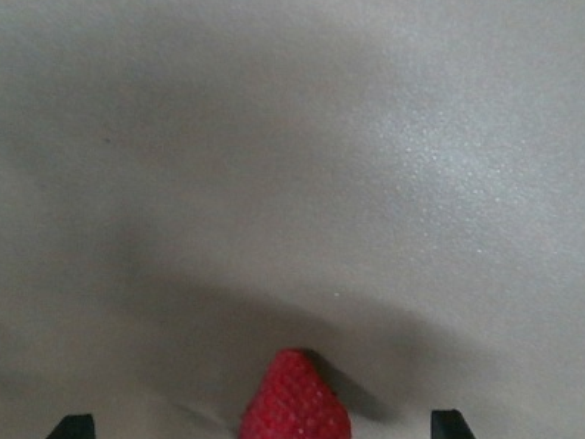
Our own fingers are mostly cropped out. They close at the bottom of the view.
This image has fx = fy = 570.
The TCP must translate sideways to align with the strawberry, by 0.8cm to the right.
